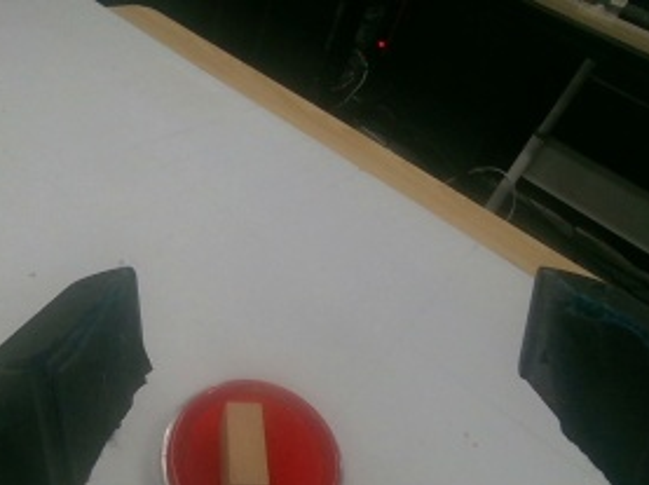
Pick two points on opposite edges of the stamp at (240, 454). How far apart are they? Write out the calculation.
Real size ≈ 1.6 cm
Edges: (223, 454), (265, 454)
Size in pixels = 265 - 223 = 42 px
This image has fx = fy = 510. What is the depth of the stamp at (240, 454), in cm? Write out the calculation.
Distance = focal length * real size / size in pixels = 510 * 1.6 / 42 = 19.4 cm
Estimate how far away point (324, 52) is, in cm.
175.3
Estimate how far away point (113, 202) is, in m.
0.33
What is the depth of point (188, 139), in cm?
41.2
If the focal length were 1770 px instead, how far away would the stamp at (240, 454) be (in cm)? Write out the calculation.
Distance = focal length * real size / size in pixels = 1770 * 1.6 / 42 = 67.4 cm
